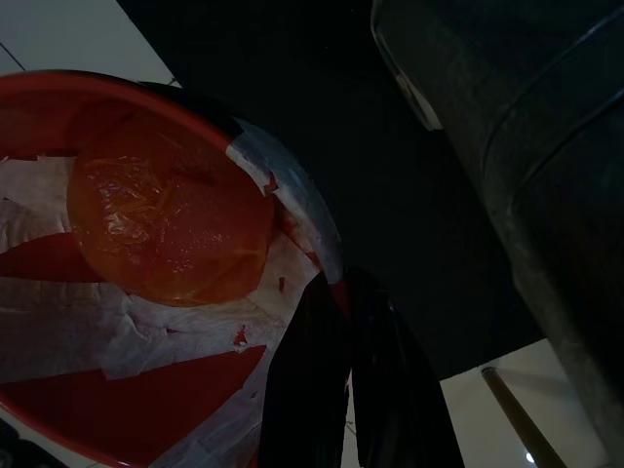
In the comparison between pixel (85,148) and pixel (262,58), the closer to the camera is pixel (85,148).
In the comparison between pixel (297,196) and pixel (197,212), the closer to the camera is pixel (297,196).
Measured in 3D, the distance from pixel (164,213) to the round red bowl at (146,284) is 2.9 centimeters.
